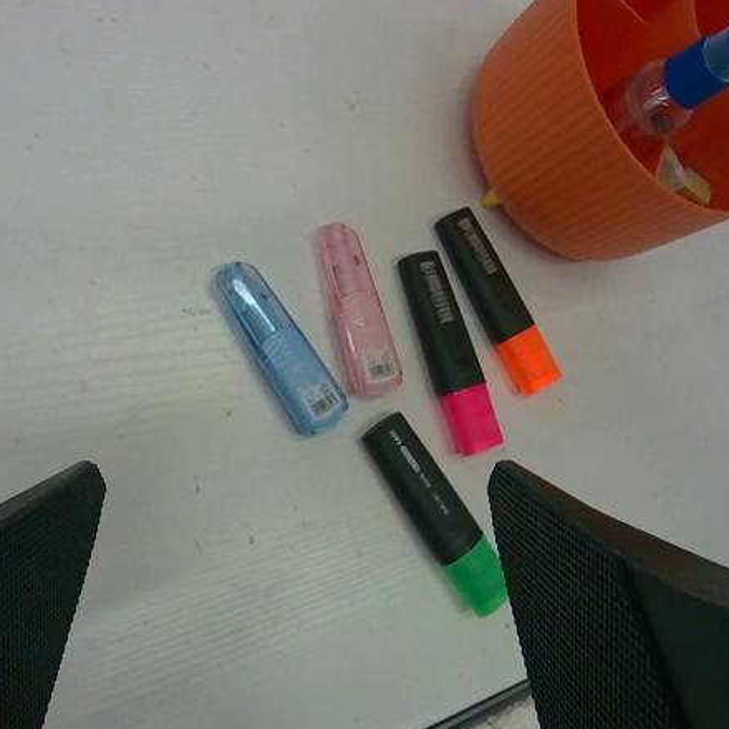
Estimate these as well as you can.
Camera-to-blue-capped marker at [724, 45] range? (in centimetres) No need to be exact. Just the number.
24
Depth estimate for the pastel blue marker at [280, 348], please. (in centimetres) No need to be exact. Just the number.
29
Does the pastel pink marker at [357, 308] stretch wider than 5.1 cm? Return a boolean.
false
